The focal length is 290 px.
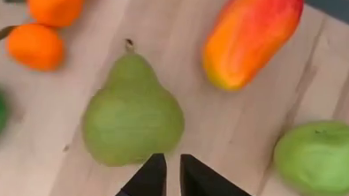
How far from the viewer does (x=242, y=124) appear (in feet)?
0.946

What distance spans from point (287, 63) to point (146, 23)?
147 millimetres

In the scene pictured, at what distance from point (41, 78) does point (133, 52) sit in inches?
3.43

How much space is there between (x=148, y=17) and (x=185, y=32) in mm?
38

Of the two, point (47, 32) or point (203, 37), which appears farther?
point (203, 37)

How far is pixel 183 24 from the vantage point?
280 mm

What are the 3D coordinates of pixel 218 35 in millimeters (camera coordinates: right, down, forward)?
(35, -50, 239)

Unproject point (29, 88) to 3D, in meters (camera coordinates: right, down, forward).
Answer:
(-0.130, -0.009, 0.246)

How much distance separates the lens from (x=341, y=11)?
0.317 meters

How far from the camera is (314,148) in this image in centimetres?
24.0

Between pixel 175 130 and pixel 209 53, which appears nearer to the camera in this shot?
pixel 175 130

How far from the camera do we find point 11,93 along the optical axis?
0.796 ft

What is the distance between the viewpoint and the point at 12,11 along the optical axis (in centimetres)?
24.7

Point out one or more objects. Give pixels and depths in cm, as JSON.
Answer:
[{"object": "green pear", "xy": [132, 117], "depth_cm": 19.7}]

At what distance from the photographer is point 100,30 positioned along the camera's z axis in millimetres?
263

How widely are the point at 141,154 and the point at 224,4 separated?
0.568 ft

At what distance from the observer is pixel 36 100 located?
9.73 inches

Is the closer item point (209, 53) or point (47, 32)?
point (47, 32)
